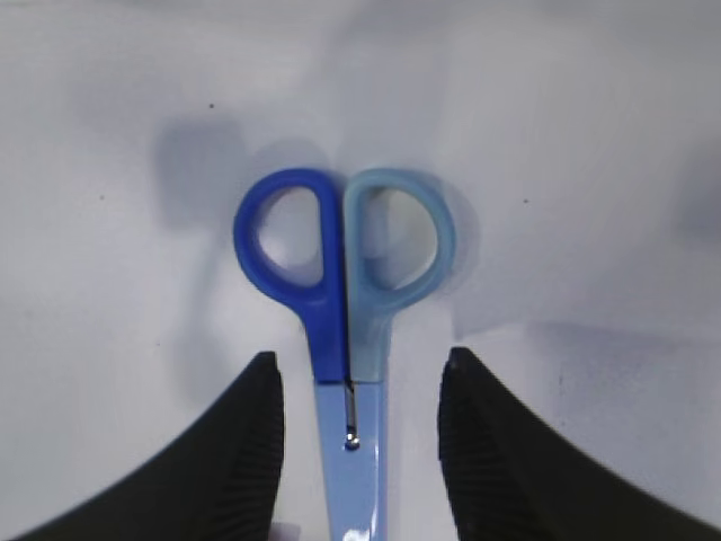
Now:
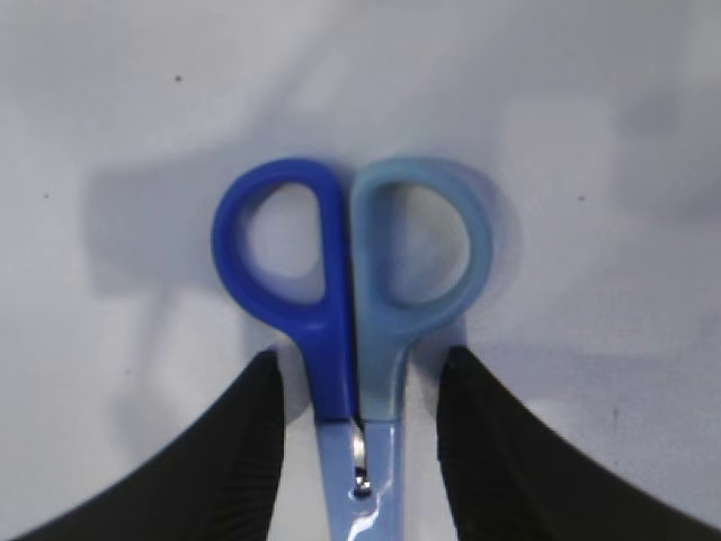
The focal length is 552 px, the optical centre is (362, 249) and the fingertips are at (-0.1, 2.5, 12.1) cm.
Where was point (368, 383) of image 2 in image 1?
[358, 351]
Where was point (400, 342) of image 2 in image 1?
[384, 317]
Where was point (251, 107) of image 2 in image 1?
[266, 127]
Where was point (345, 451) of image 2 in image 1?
[338, 409]
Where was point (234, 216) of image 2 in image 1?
[252, 215]
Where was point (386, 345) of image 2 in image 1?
[373, 320]
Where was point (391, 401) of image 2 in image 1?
[376, 366]
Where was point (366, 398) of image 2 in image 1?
[356, 363]
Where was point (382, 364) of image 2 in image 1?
[369, 336]
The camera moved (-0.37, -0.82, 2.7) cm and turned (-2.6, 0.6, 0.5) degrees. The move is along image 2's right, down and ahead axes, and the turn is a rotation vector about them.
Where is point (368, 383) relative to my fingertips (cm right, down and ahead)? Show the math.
Same point in image 1: (358, 351)
Lens distortion: small
Without the rotation = (358, 351) rotated by (2.6, -0.6, -0.5) degrees = (353, 325)
Shift in y = 325 - 383 = -58 px
Pixels from centre = 325 - 249 = 76 px
Depth = (focal length * move down - pixels from centre * move ahead) / shift = (552 * (-0.82) - 76 * 2.7) / (-58) = (-452.64 - 205.2) / (-58) = -657.84 / (-58) = 11.3 cm
Right of the camera = (x - centre x) * depth / focal length = (368 - 362) * 11.3 / 552 = 0.1 cm
Down from the camera = (y - centre y) * depth / focal length = (383 - 249) * 11.3 / 552 = 2.7 cm
From the fingertips = (right, down, depth) - fingertips = (0.1, 2.7, 11.3) - (-0.1, 2.5, 12.1) = (0.2, 0.2, -0.8) cm
Between the fingers? yes
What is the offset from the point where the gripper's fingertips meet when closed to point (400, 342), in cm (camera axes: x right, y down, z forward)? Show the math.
Same point in image 1: (384, 317)
Lens distortion: small
Without the rotation = (384, 317) rotated by (2.6, -0.6, -0.5) degrees = (379, 292)
Shift in y = 292 - 342 = -50 px
Pixels from centre = 292 - 249 = 43 px
Depth = (focal length * move down - pixels from centre * move ahead) / shift = (552 * (-0.82) - 43 * 2.7) / (-50) = (-452.64 - 116.1) / (-50) = -568.74 / (-50) = 11.4 cm
Right of the camera = (x - centre x) * depth / focal length = (400 - 362) * 11.4 / 552 = 0.8 cm
Down from the camera = (y - centre y) * depth / focal length = (342 - 249) * 11.4 / 552 = 1.9 cm
From the fingertips = (right, down, depth) - fingertips = (0.8, 1.9, 11.4) - (-0.1, 2.5, 12.1) = (0.9, -0.6, -0.7) cm
Between the fingers? yes
